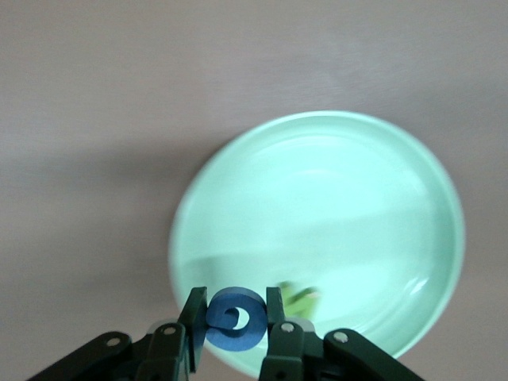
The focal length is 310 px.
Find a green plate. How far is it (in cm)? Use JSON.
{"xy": [329, 202], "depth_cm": 22.3}
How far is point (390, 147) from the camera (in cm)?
20.7
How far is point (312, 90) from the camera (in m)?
0.210
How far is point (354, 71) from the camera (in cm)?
20.9
